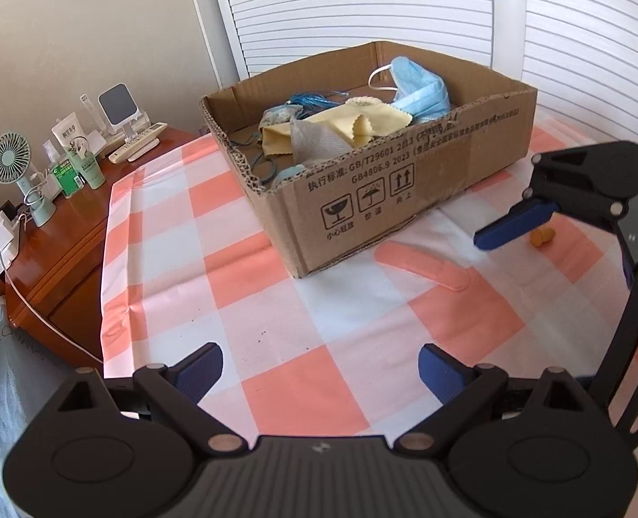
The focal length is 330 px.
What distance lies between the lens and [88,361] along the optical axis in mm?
474

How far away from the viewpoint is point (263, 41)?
2.345ft

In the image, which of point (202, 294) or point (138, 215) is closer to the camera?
point (202, 294)

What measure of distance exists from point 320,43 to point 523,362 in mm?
718

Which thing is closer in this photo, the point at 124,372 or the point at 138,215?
the point at 124,372

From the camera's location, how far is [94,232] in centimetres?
42.5

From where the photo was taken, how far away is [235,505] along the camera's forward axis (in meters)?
0.040

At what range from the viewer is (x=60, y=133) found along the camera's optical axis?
1.303 ft

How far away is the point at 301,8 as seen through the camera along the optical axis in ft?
1.869

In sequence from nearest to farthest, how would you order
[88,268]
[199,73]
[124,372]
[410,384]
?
[410,384] < [124,372] < [88,268] < [199,73]

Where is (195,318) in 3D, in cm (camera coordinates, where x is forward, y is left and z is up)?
(23.4, 9.4, -4.5)

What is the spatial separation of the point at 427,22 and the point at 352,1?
0.163m

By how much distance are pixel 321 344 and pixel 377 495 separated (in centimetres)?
16.9

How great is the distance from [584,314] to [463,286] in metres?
0.106

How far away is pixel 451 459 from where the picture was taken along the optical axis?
0.050 m

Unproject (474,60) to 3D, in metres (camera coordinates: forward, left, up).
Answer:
(0.430, -0.261, 0.339)

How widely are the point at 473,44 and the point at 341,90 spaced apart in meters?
0.261

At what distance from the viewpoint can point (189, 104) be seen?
2.746ft

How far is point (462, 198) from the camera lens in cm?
27.0

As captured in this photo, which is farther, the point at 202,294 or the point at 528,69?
the point at 528,69

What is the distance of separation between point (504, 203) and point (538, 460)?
10.56 inches

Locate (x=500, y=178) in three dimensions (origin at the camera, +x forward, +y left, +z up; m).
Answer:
(0.281, -0.180, 0.082)

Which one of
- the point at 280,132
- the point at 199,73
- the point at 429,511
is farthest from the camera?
the point at 199,73
